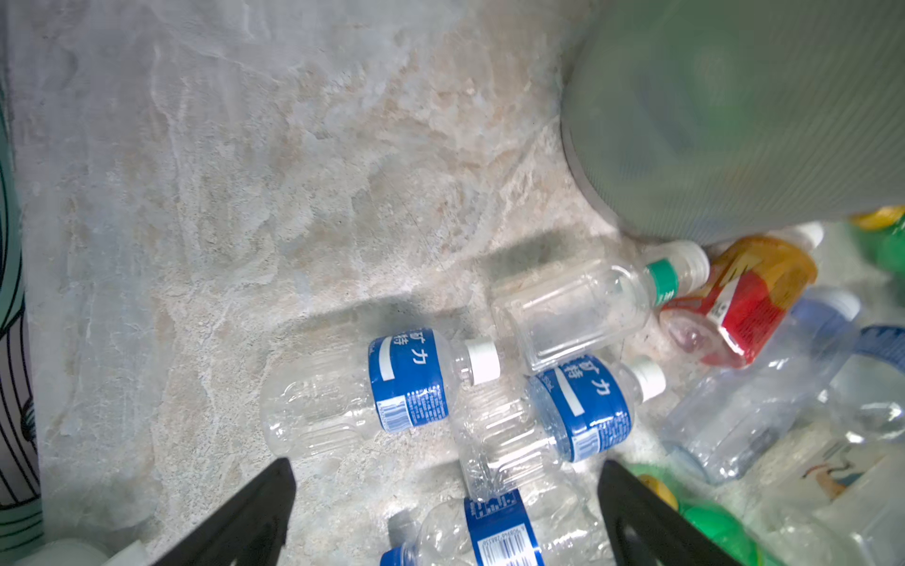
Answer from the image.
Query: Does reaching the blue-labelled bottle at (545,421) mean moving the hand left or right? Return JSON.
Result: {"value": "right"}
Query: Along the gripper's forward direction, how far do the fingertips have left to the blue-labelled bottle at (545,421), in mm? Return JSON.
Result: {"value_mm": 112}
